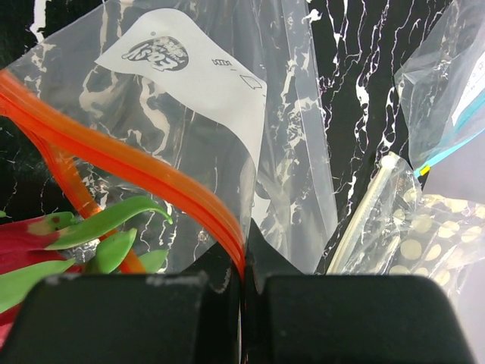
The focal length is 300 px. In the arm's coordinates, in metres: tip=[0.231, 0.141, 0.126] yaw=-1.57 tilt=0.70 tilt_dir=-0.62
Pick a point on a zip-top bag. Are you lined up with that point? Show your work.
Zip-top bag: pixel (288, 113)
Where the gripper would land if lowered straight down: (182, 170)
Offset right in the picture ≈ 0.107 m
Offset up in the picture ≈ 0.041 m
Picture right, in the arm's axes = (cos(yaw), sin(yaw)) = (cos(-1.57), sin(-1.57)) = (0.001, -1.000)
Picture up, in the arm's axes = (-sin(yaw), cos(yaw)) = (1.000, 0.001)
Move = offset right × picture right + offset up × picture up = 0.107 × (0.001, -1.000) + 0.041 × (1.000, 0.001) = (0.041, -0.107) m
Target = tip + move = (0.231, 0.141) + (0.041, -0.107) = (0.272, 0.034) m
Length of the move = √(0.041² + (-0.107)²) = 0.115 m
Lined up (within 0.02 m)? 0.115 ≥ 0.02, so no
